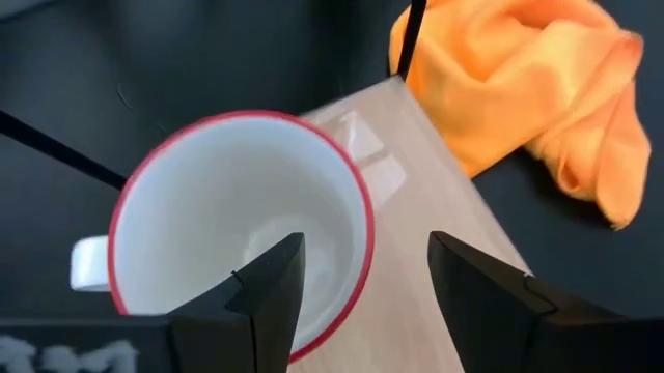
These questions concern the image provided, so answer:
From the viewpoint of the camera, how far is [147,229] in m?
0.115

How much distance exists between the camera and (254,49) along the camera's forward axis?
31.7 centimetres

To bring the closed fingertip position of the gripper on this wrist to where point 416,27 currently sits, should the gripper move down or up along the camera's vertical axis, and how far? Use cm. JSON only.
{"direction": "up", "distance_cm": 11.3}

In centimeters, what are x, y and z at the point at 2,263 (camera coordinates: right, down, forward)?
(-25.8, 5.9, 26.0)

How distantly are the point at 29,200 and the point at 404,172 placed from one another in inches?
11.97

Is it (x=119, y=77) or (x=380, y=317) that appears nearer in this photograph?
(x=380, y=317)

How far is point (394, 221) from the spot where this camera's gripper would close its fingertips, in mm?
104

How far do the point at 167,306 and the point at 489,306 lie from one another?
0.330 ft

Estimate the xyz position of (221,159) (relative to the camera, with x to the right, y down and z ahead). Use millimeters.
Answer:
(-43, -11, 129)

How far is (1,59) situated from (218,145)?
1.184 ft

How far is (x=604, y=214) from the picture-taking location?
0.249 m

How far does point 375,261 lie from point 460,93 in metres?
0.136

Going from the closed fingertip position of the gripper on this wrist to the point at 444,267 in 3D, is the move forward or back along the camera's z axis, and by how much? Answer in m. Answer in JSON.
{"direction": "back", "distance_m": 0.018}

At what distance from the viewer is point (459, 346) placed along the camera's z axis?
0.280ft

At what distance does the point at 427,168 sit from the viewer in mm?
219

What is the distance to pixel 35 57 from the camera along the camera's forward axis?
0.325 m

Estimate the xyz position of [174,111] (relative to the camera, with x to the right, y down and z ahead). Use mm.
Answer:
(-141, -69, 298)

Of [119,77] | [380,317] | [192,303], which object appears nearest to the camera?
[192,303]

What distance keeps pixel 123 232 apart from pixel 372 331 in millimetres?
138

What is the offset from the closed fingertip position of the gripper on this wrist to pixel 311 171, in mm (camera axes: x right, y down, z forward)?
(-19, -25, 20)

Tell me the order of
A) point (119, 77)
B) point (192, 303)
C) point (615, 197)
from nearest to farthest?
1. point (192, 303)
2. point (615, 197)
3. point (119, 77)

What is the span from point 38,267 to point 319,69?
0.278m

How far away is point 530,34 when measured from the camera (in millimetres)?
257

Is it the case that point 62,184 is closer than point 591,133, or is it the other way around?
point 591,133

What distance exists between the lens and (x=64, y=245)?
0.262m

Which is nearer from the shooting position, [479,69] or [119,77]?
[479,69]

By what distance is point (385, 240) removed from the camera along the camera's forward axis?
8.08 inches
